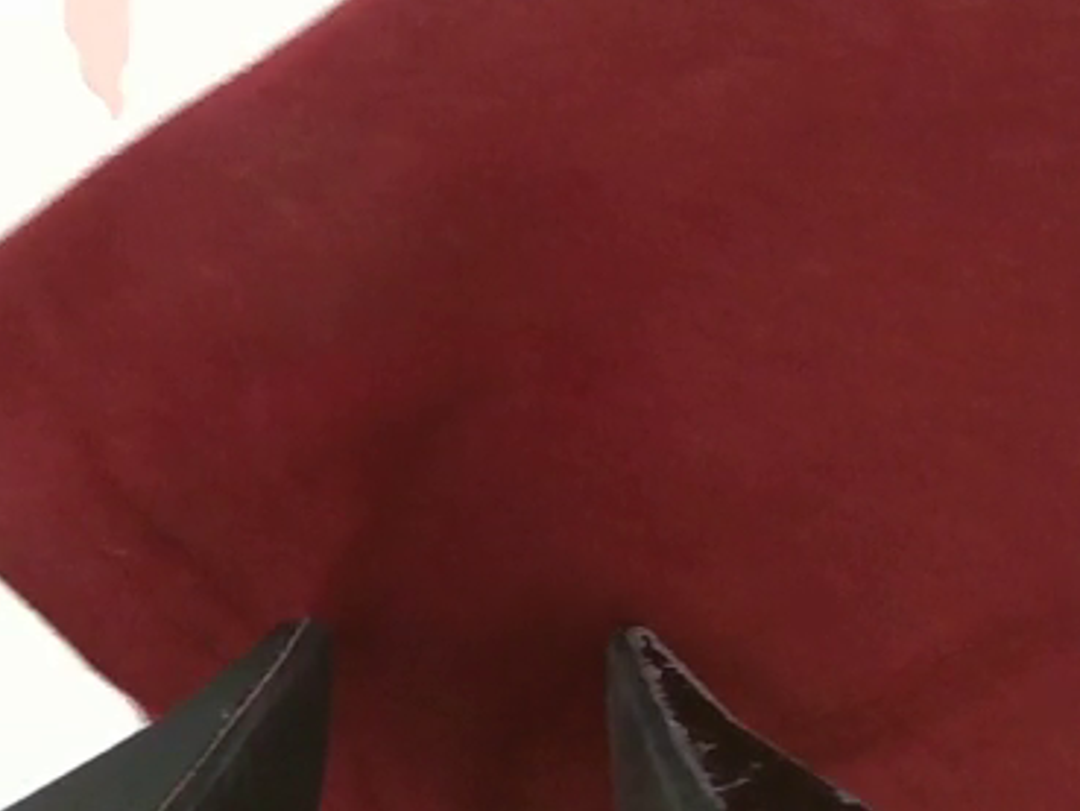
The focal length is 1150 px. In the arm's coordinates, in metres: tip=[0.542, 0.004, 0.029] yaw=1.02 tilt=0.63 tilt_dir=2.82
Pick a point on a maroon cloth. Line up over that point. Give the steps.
Maroon cloth: pixel (850, 244)
Going straight down, the gripper lands at: (477, 623)
Offset right in the image ~ 0.046 m
Offset up in the image ~ 0.052 m
Image right, in the arm's axes = (cos(yaw), sin(yaw)) = (cos(1.02), sin(1.02)) = (0.523, 0.852)
Image up, in the arm's axes = (-sin(yaw), cos(yaw)) = (-0.852, 0.523)
Move = offset right * image right + offset up * image up = 0.046 * (0.523, 0.852) + 0.052 * (-0.852, 0.523) = (-0.020, 0.066) m
Target = tip + move = (0.542, 0.004) + (-0.020, 0.066) = (0.522, 0.070) m
Distance to move = sqrt((-0.020)**2 + 0.066**2) = 0.069 m
Lined up before the move (within 0.02 m)? 0.069 >= 0.02, so no
